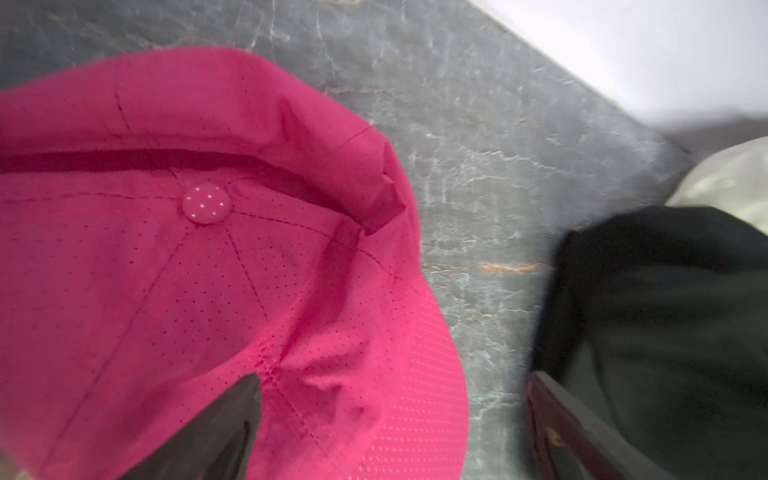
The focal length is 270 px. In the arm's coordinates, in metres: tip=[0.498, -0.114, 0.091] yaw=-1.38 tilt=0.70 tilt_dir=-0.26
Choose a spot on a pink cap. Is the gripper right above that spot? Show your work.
Pink cap: pixel (209, 221)
Going straight down, the gripper lands at: (359, 359)
Offset right in the picture ≈ -0.066 m
Offset up in the picture ≈ 0.058 m
Picture right, in the arm's axes = (cos(yaw), sin(yaw)) = (cos(-1.38), sin(-1.38)) = (0.190, -0.982)
Picture up, in the arm's axes = (-sin(yaw), cos(yaw)) = (0.982, 0.190)
Move = offset right · picture right + offset up · picture up = -0.066 · (0.190, -0.982) + 0.058 · (0.982, 0.190) = (0.044, 0.076) m
New position = tip + move = (0.498, -0.114) + (0.044, 0.076) = (0.542, -0.038) m
Length of the move = √(0.044² + 0.076²) = 0.088 m
Lined up (within 0.02 m)? 0.088 ≥ 0.02, so no
